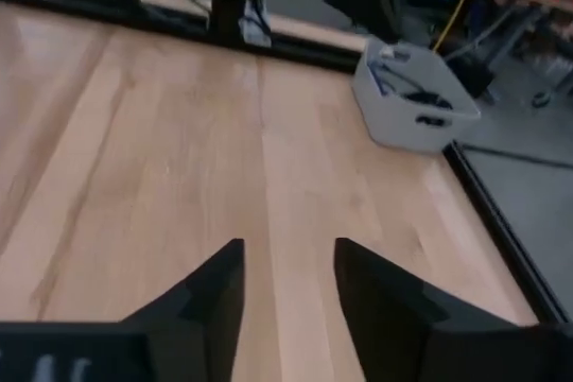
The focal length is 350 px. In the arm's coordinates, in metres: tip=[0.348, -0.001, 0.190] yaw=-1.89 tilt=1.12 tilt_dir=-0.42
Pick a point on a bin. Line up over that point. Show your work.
Bin: pixel (397, 119)
Where the gripper would land: below the image
Gap right in the image: about 0.223 m
Gap up in the image: about 0.343 m
Image right, in the arm's axes = (cos(yaw), sin(yaw)) = (cos(-1.89), sin(-1.89)) = (-0.314, -0.949)
Image up, in the arm's axes = (-sin(yaw), cos(yaw)) = (0.949, -0.314)
Move = gap right * image right + gap up * image up = 0.223 * (-0.314, -0.949) + 0.343 * (0.949, -0.314) = (0.255, -0.319) m
Goal = tip + move = (0.348, -0.001) + (0.255, -0.319) = (0.603, -0.320) m
Distance to move = sqrt(0.255^2 + (-0.319)^2) = 0.408 m
Lined up to begin with (within 0.02 m)? 0.408 >= 0.02, so no
